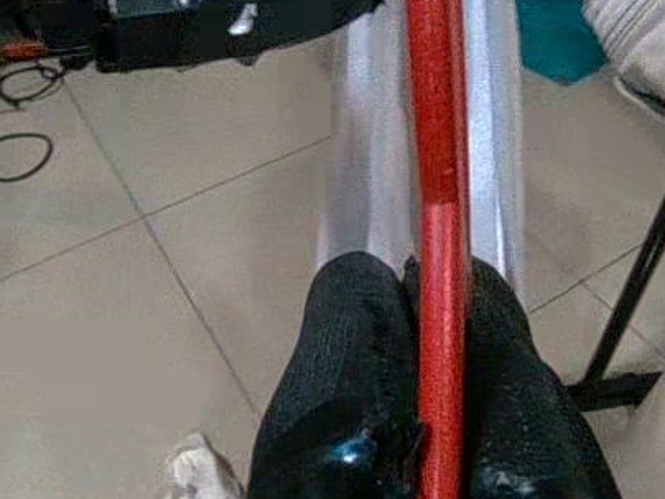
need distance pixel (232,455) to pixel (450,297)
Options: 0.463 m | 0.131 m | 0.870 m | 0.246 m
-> 0.870 m
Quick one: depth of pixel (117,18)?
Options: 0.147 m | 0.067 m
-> 0.147 m
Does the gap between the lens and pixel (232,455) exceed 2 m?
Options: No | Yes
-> No
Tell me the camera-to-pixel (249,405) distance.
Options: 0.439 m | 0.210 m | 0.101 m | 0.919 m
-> 0.919 m
